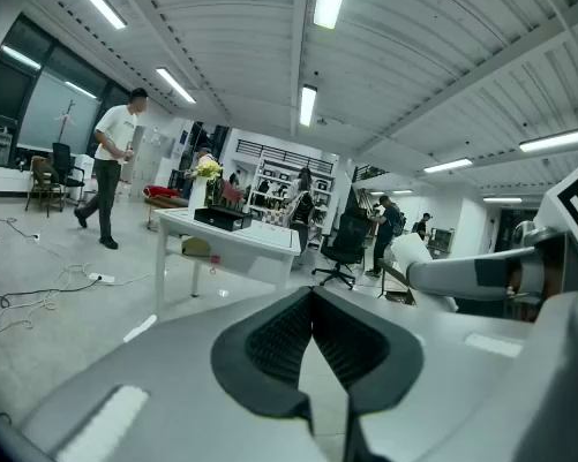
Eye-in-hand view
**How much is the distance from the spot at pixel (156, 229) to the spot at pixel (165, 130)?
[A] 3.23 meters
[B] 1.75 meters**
A

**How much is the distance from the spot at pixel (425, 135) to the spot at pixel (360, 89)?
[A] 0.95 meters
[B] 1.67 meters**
B

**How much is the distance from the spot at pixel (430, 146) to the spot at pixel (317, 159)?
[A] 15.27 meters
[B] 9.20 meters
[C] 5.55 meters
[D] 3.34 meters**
D

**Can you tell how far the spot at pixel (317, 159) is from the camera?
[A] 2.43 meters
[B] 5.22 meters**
B

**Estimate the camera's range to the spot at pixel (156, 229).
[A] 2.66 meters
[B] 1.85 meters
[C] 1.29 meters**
A

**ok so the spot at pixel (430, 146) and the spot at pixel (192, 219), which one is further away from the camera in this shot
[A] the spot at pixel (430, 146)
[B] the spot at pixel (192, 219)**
A

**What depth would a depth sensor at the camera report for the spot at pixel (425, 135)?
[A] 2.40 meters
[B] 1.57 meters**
A

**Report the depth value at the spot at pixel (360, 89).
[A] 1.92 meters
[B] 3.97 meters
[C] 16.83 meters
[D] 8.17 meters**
A

